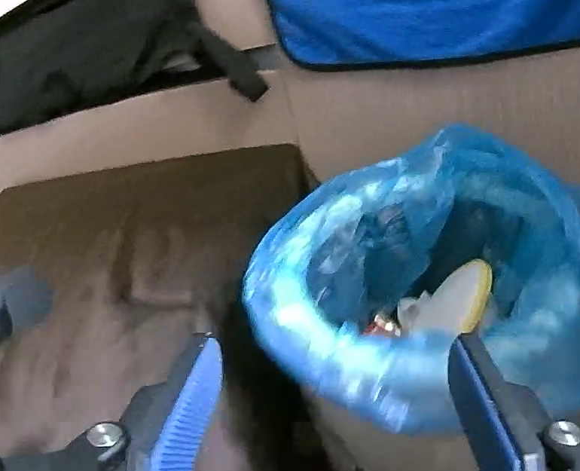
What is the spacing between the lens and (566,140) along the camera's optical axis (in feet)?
1.391

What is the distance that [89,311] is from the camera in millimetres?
357

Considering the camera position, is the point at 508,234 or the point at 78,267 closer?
the point at 508,234

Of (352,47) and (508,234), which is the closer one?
(508,234)

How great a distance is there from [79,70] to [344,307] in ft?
1.522

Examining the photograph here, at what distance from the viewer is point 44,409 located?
0.896ft

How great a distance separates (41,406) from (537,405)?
0.310 meters

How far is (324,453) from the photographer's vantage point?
39.6 cm

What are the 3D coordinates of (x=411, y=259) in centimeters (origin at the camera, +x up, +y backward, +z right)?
(-2.2, -40.8, 10.9)

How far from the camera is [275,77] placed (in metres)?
0.498

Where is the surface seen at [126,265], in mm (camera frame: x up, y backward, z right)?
(-28, -403, -148)

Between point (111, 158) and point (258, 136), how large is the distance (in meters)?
0.248

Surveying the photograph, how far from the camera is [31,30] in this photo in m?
0.552

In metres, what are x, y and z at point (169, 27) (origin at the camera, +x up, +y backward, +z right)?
(0.237, -0.488, -0.143)

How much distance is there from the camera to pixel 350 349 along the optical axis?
25.1 cm

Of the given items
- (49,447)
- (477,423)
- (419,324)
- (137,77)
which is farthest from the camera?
(137,77)

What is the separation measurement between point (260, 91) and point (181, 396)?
0.432 metres

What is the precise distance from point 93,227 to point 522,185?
0.436 metres

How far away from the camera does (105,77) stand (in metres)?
0.555

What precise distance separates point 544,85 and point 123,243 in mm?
450

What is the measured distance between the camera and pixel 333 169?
0.539 m

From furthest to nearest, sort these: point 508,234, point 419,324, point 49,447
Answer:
1. point 419,324
2. point 508,234
3. point 49,447

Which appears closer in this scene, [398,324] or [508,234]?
[508,234]
